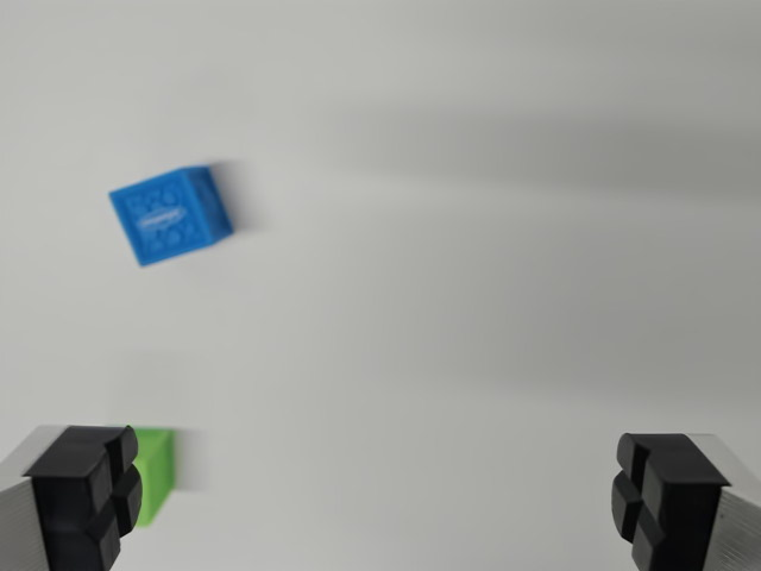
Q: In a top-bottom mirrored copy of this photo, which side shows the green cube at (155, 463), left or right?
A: left
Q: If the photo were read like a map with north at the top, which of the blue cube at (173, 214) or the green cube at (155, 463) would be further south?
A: the green cube
